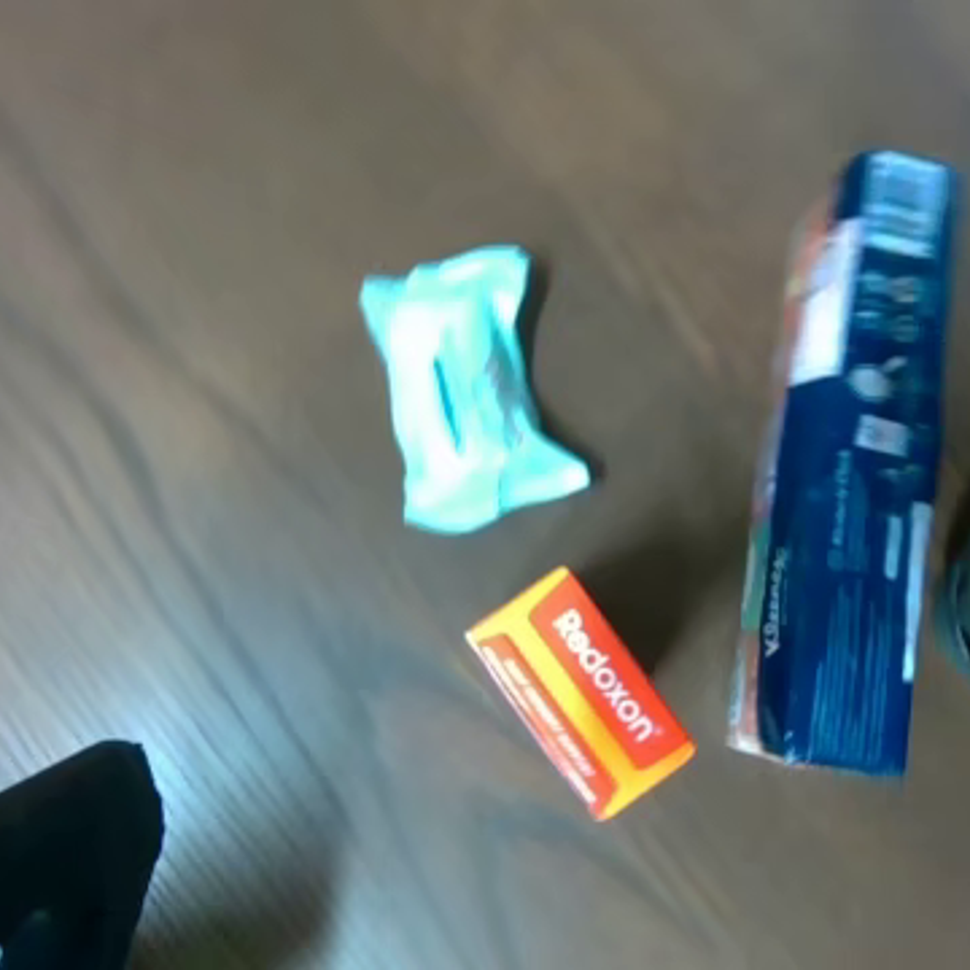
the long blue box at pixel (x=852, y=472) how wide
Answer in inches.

About 3 inches across.

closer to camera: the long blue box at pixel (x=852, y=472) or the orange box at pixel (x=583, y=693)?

It looks like the orange box is nearer.

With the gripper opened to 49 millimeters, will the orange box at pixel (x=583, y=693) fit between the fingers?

yes

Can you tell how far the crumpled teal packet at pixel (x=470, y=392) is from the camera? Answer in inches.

That's 15 inches.

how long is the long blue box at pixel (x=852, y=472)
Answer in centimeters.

Probably 26 centimeters.

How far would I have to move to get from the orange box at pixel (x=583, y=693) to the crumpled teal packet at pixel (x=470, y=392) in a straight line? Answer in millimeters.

Roughly 167 millimeters.

